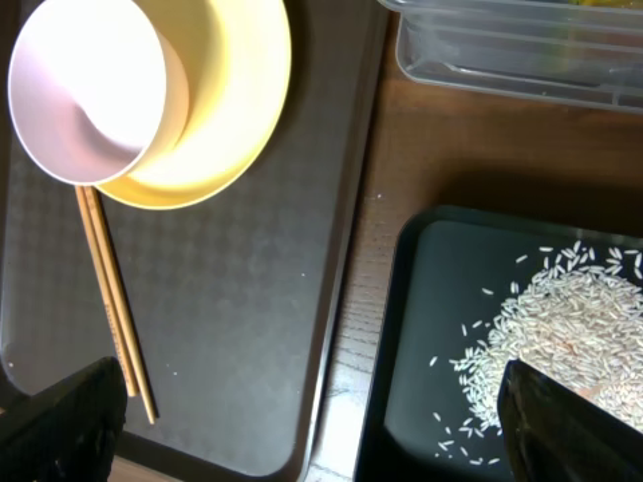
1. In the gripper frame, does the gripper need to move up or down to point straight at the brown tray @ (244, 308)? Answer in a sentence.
In the gripper's own frame, the vertical direction toward the brown tray @ (244, 308) is down.
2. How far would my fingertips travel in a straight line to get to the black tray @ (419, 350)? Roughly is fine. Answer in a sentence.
The Euclidean distance from the gripper fingertips to the black tray @ (419, 350) is 19 cm.
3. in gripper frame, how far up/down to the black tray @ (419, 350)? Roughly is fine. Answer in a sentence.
The gripper's vertical error to the black tray @ (419, 350), expressed in its own frame, is 10 cm down.
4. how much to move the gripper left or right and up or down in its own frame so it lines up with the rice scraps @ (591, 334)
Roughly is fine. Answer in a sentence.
To center the rice scraps @ (591, 334) on the tool axis, the gripper moves 15 cm to the right and 7 cm down.
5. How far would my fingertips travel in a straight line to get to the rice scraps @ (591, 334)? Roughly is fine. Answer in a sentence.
The Euclidean distance from the gripper fingertips to the rice scraps @ (591, 334) is 21 cm.
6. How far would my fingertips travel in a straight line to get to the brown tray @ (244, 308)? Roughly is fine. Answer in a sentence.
The Euclidean distance from the gripper fingertips to the brown tray @ (244, 308) is 21 cm.
